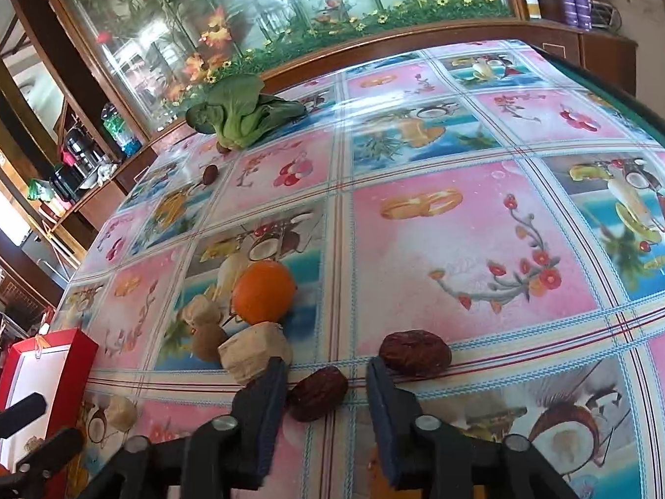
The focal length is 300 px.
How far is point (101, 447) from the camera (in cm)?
15.5
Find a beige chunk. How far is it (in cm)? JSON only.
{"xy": [256, 351], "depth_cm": 13.2}
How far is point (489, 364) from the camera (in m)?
0.110
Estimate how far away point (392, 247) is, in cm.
16.8
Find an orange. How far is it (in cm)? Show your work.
Position in the image: (263, 291)
Edge pixels: (235, 285), (292, 301)
Apparent span = sqrt((292 - 235)**2 + (301 - 285)**2) = 59 px
True span ~ 3.1 cm
Depth = focal length * true span / apparent span = 300 * 3.1 / 59 = 15.8 cm
